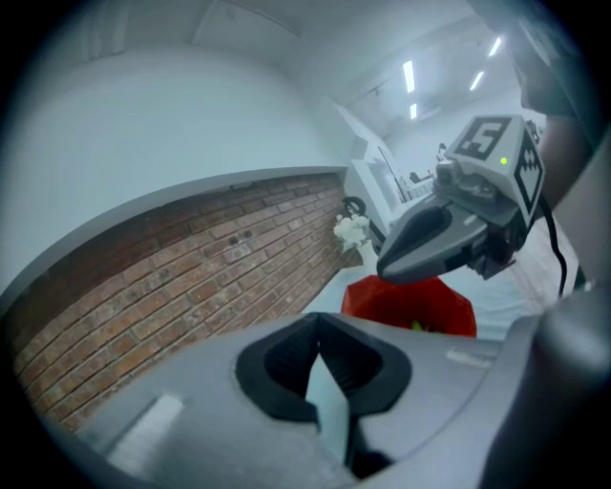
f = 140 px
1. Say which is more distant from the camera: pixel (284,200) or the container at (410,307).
Pixel (284,200).
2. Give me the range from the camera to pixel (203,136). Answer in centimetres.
42.0 cm.
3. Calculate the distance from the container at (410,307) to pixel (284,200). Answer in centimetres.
76.2 cm.
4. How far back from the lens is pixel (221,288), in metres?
0.483 m.
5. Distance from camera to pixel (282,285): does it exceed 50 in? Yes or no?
No.
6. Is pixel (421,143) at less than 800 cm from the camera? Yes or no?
Yes.
